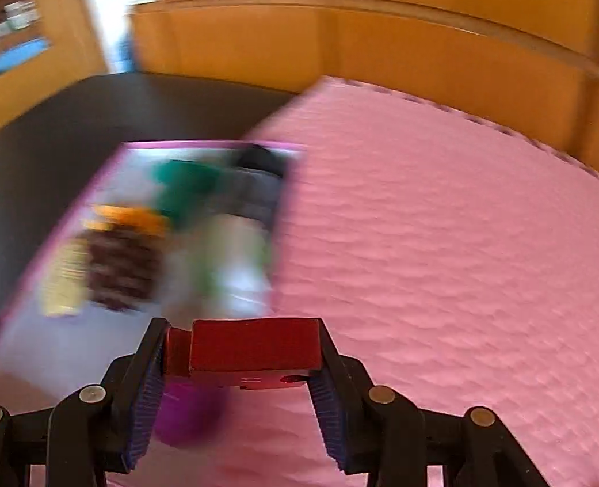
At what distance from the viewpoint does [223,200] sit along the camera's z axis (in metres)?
0.255

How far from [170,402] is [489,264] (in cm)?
24.7

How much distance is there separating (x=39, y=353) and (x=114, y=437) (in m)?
0.205

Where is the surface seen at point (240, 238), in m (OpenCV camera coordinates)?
(-0.035, -0.003, 0.207)

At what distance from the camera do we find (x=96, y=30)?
144.1 centimetres

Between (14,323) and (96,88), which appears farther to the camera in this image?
(96,88)

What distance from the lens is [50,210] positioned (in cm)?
36.6

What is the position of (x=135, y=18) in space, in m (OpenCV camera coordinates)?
(-0.354, -0.521, 0.629)

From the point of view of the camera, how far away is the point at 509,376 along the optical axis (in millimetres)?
196

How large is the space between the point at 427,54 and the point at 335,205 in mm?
273

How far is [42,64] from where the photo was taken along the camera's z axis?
1296 mm

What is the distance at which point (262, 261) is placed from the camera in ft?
0.677

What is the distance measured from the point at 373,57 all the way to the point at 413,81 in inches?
2.60

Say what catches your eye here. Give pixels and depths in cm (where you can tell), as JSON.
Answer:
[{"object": "red block", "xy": [252, 345], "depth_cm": 9.5}, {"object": "pink-rimmed tray", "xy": [59, 233]}, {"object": "pink foam mat", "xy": [444, 290], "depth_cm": 24.4}]

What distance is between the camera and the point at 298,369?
93 millimetres

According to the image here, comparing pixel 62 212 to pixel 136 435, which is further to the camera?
pixel 62 212

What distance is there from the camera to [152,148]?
330mm

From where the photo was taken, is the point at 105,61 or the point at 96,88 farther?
the point at 105,61
